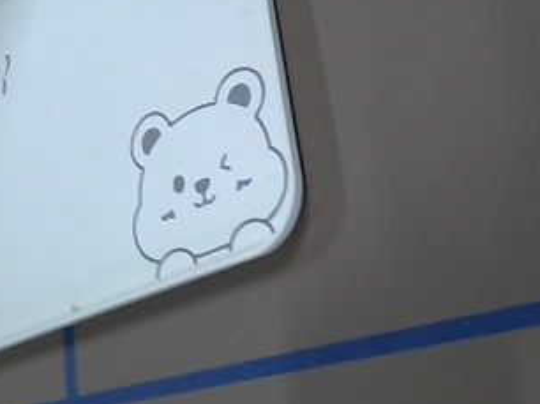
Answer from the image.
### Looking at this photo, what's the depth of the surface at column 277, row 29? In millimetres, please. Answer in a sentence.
Measured from the camera, the surface at column 277, row 29 is 442 millimetres away.

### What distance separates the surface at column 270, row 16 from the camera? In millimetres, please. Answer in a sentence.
The surface at column 270, row 16 has a depth from the camera of 440 millimetres.

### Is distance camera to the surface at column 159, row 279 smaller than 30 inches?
yes

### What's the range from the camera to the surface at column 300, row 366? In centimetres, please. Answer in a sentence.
Relative to the camera, the surface at column 300, row 366 sits at a depth of 39.8 centimetres.

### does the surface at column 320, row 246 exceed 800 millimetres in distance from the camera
no

